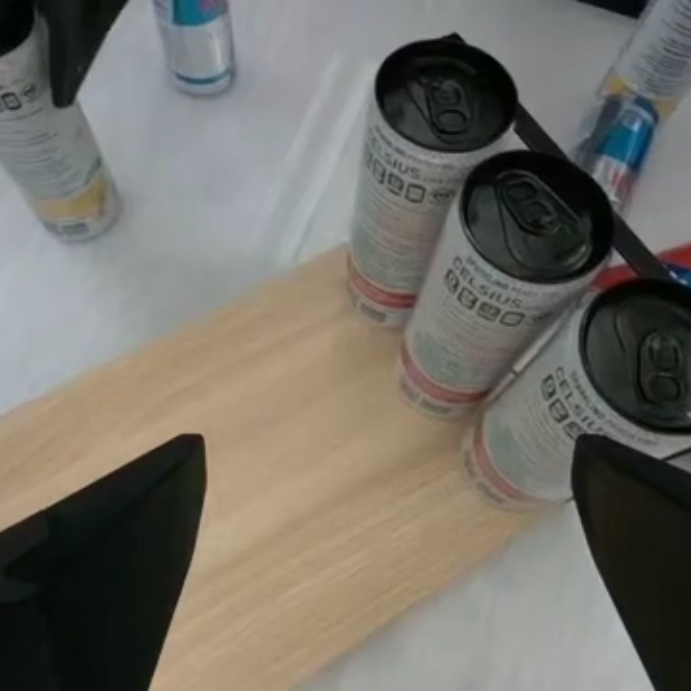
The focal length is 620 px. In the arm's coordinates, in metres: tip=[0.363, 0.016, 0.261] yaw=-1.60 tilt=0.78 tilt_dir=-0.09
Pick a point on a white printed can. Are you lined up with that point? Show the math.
White printed can: at (524, 248)
Where the gripper would land if it went straight down: (322, 572)
Error right in the image: about 0.059 m
Error up in the image: about 0.090 m
Image right, in the arm's axes = (cos(yaw), sin(yaw)) = (cos(-1.60), sin(-1.60)) = (-0.029, -1.000)
Image up, in the arm's axes = (-sin(yaw), cos(yaw)) = (1.000, -0.029)
Move = error right * image right + error up * image up = 0.059 * (-0.029, -1.000) + 0.090 * (1.000, -0.029) = (0.088, -0.062) m
Target = tip + move = (0.363, 0.016) + (0.088, -0.062) = (0.451, -0.046) m
Distance to move = sqrt(0.088^2 + (-0.062)^2) = 0.108 m
Lined up (within 0.02 m)? 0.108 >= 0.02, so no
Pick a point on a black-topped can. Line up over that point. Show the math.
Black-topped can: at (444, 102)
Where the gripper would land if it went straight down: (322, 572)
Error right in the image: about 0.036 m
Error up in the image: about 0.151 m
Image right, in the arm's axes = (cos(yaw), sin(yaw)) = (cos(-1.60), sin(-1.60)) = (-0.029, -1.000)
Image up, in the arm's axes = (-sin(yaw), cos(yaw)) = (1.000, -0.029)
Move = error right * image right + error up * image up = 0.036 * (-0.029, -1.000) + 0.151 * (1.000, -0.029) = (0.150, -0.040) m
Target = tip + move = (0.363, 0.016) + (0.150, -0.040) = (0.513, -0.024) m
Distance to move = sqrt(0.150^2 + (-0.040)^2) = 0.155 m
Lined up before moving (within 0.02 m)? 0.155 >= 0.02, so no
